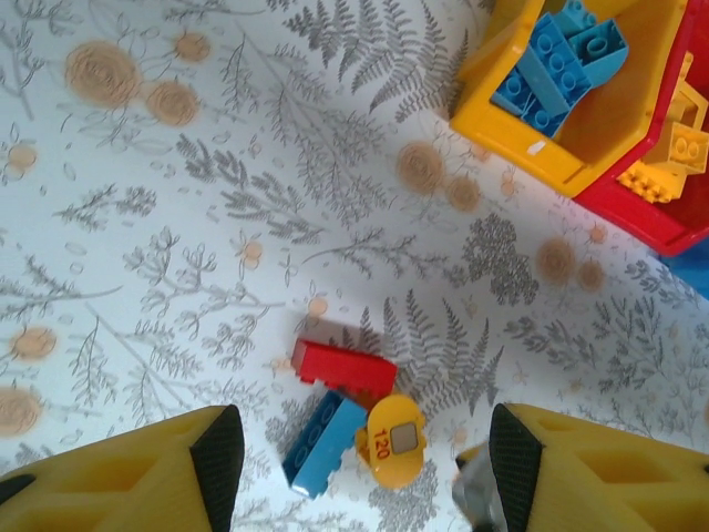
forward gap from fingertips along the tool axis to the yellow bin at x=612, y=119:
267 mm
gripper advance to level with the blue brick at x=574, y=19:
304 mm
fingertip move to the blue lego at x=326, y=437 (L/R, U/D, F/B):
22 mm left, 143 mm down, 127 mm forward
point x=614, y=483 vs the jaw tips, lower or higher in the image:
lower
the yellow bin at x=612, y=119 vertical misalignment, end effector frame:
32 mm up
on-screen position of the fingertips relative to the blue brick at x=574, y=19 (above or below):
below
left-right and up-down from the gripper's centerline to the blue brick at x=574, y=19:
161 mm right, 99 mm up
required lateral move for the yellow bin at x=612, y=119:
right
